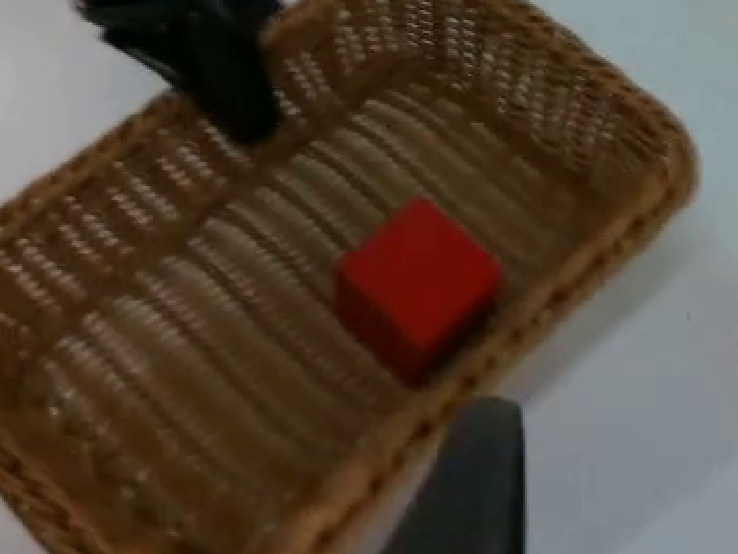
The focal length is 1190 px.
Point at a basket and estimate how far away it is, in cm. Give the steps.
Pixel: (637, 128)
Endpoints: (6, 504), (582, 43)
Size in pixels = sqrt((582 - 6)^2 + (504 - 43)^2) = 738 px
True size ≈ 32.1 cm
Depth = focal length * true size / size in pixels = 1190 * 32.1 / 738 = 51.8 cm
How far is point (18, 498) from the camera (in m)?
0.430
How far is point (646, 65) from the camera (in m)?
0.742
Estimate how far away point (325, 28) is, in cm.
59.7
